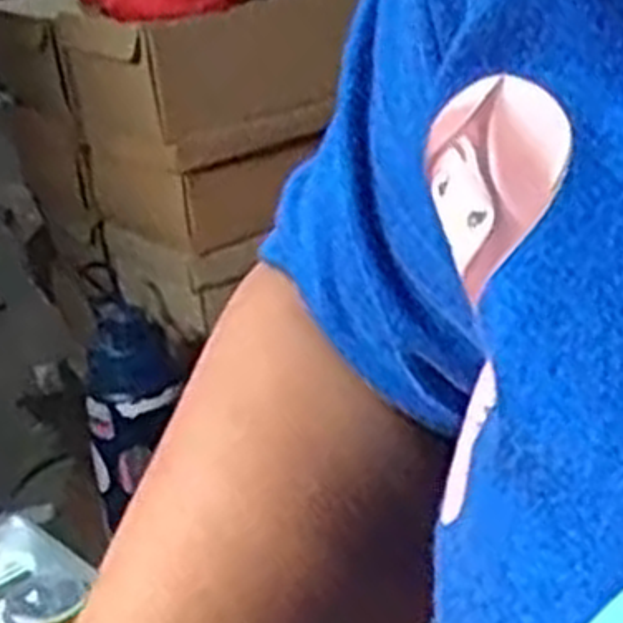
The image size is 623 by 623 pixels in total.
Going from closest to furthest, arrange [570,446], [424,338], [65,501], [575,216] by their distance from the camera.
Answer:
[570,446] → [575,216] → [424,338] → [65,501]

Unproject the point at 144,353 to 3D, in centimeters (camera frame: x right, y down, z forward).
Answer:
(-14.1, 3.6, 108.1)

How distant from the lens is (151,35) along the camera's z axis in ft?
3.488

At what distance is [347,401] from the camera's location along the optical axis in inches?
12.88

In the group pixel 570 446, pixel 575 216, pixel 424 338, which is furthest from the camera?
pixel 424 338

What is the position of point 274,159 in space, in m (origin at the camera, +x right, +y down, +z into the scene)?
(-0.035, -0.141, 1.185)

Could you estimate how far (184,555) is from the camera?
29.9cm

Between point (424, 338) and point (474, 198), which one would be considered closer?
point (474, 198)

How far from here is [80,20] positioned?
1114mm

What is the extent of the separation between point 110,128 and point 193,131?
79 millimetres

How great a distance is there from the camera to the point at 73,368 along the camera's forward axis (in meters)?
1.526

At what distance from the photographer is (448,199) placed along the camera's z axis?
8.48 inches

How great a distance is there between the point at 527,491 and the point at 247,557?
130mm

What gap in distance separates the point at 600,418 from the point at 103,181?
1031mm

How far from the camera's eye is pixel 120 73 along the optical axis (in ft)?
3.605

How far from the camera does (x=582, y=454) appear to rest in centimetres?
17.2

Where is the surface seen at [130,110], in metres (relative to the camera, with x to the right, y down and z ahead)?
(-0.157, -0.175, 1.108)

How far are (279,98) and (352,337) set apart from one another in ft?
2.873

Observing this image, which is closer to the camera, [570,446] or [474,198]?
[570,446]

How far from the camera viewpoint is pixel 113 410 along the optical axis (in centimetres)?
106.9

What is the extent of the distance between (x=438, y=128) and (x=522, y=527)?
0.076 metres

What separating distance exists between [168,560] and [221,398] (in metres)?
0.045

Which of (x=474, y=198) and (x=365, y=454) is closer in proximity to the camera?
(x=474, y=198)
